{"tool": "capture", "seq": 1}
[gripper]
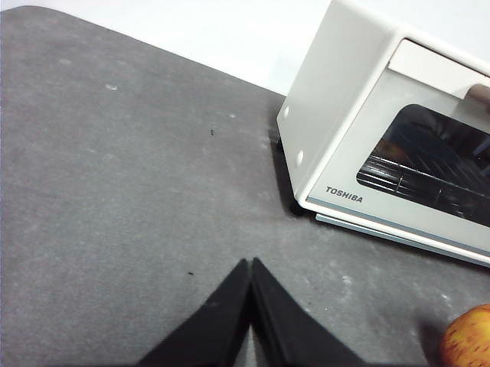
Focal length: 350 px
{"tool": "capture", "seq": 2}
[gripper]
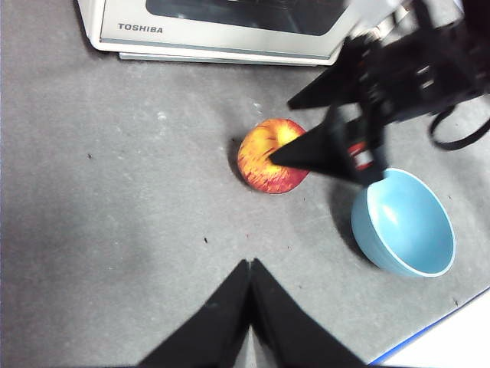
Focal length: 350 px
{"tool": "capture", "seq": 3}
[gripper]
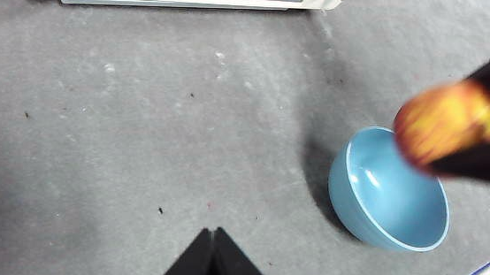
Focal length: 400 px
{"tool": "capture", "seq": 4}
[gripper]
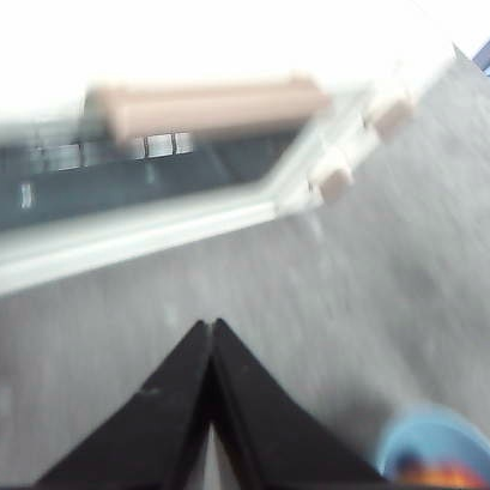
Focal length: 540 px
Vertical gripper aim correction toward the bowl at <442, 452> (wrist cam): down
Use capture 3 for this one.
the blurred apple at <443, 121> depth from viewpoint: 27.3 centimeters
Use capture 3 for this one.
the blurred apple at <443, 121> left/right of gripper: right
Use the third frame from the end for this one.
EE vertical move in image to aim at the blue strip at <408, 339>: down
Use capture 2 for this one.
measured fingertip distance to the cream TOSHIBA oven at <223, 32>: 31.3 centimeters
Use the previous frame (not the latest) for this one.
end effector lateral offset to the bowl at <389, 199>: 18.5 centimeters to the right
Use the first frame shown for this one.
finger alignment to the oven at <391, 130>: 12.3 centimeters to the right, then 0.7 centimeters up
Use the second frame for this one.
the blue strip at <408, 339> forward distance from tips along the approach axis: 18.6 centimeters
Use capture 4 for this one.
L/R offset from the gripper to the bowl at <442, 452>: 16.4 centimeters to the right
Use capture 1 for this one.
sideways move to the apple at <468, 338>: 16.1 centimeters to the right
